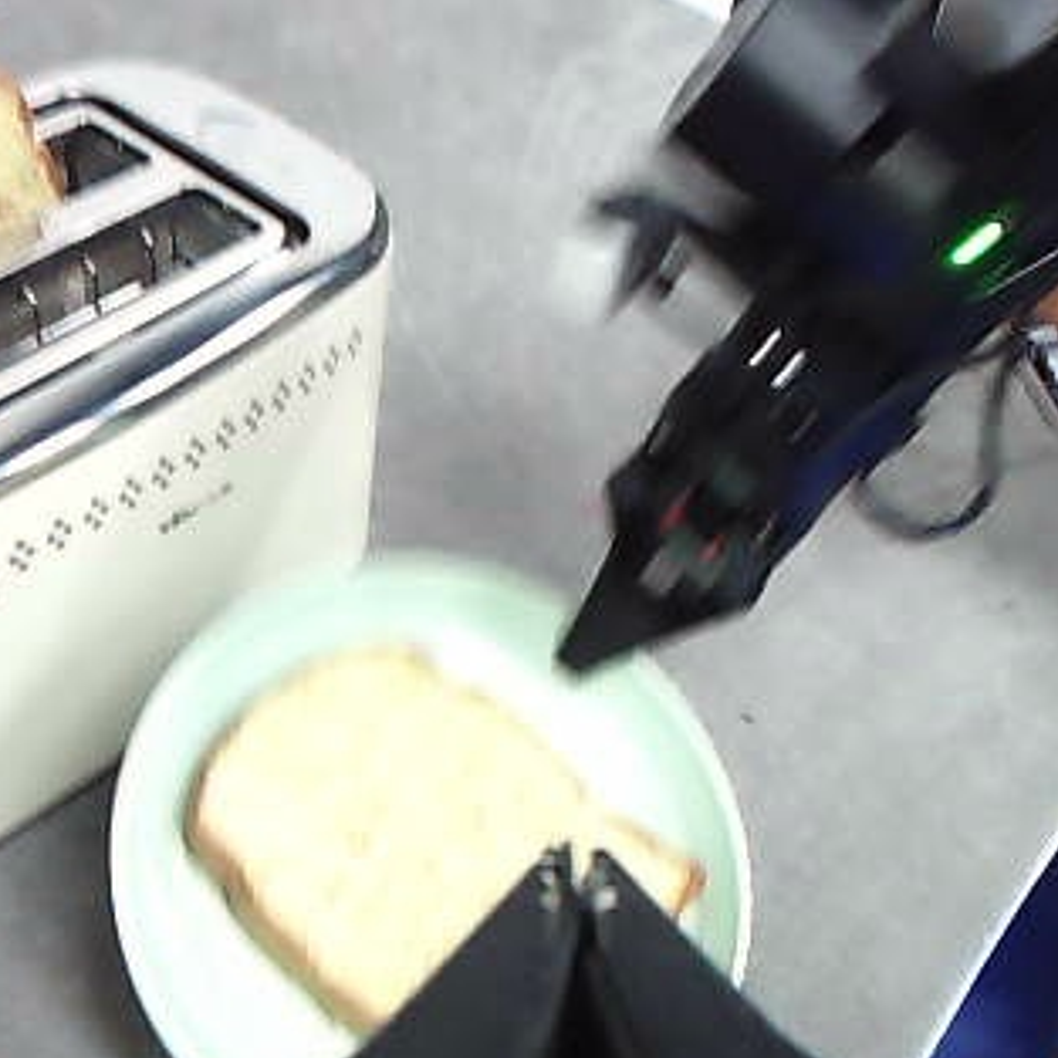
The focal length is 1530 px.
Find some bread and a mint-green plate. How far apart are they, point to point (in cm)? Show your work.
Bread: at (373, 806), depth ~ 51.8 cm
Mint-green plate: at (238, 1025), depth ~ 49.2 cm
Gap in the image plane ~ 7.7 cm
Depth gap = 51.8 - 49.2 = 2.6 cm
Total distance = sqrt(gap in the image plane**2 + depth gap**2) = sqrt(7.7**2 + 2.6**2) = 8.1 cm
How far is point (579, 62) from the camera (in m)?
0.99
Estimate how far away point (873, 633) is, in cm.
68.7
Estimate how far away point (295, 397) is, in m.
0.52
